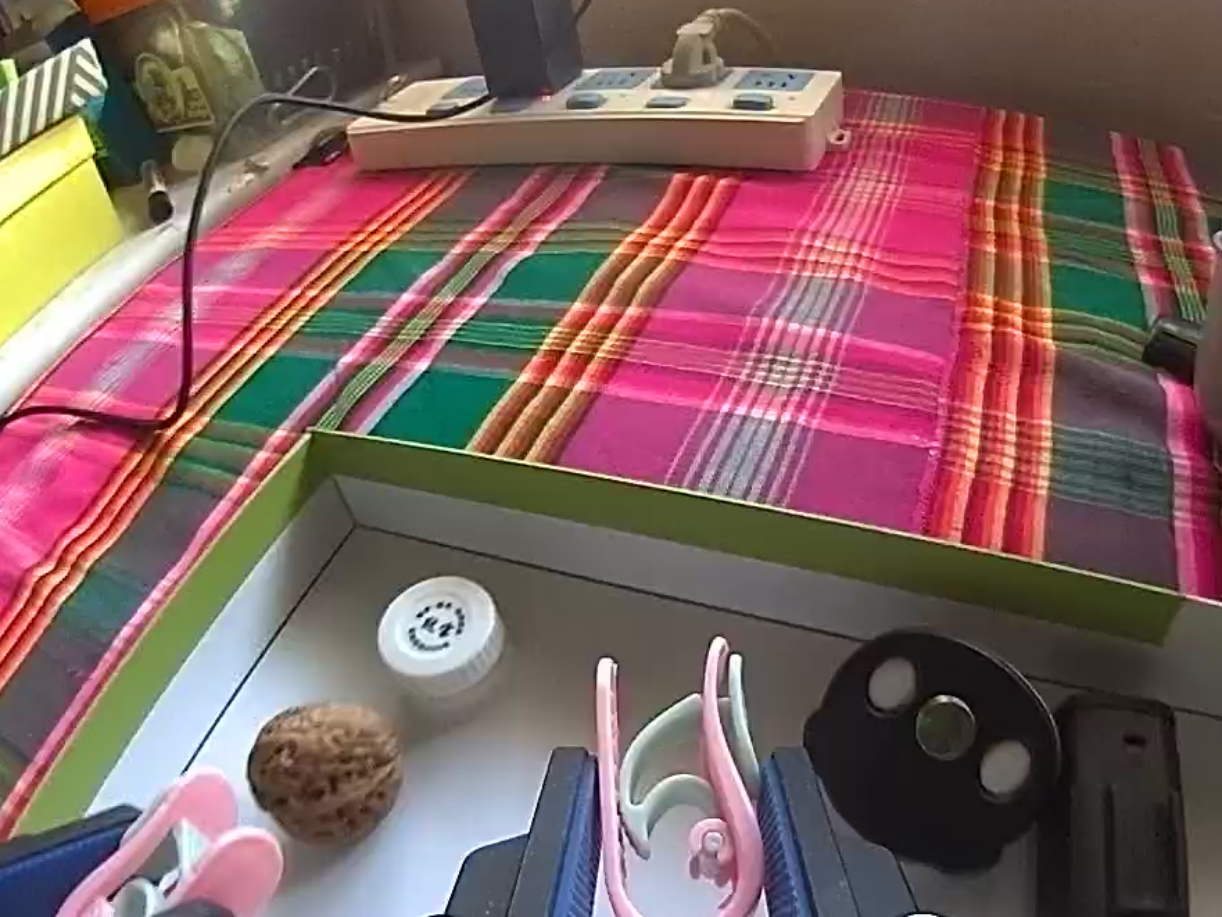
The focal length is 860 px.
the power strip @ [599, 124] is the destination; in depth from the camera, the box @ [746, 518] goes farther
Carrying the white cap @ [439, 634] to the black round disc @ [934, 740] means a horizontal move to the right in the frame.
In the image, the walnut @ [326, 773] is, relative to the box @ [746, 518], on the left.
